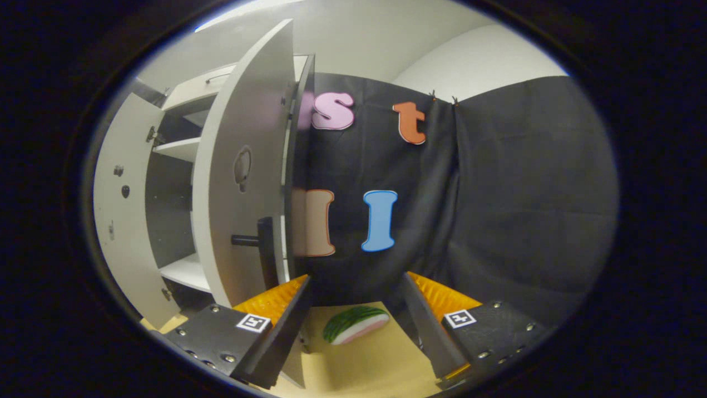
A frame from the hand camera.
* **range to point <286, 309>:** 3.4 in
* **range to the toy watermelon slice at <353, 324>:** 18.5 in
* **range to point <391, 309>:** 32.0 in
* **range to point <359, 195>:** 29.5 in
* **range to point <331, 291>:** 29.4 in
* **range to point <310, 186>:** 27.8 in
